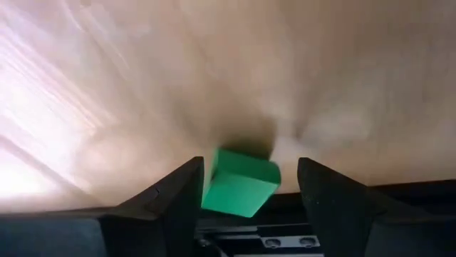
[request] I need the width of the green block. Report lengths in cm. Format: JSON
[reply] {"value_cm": 3}
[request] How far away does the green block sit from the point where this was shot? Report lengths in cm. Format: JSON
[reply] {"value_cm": 11}
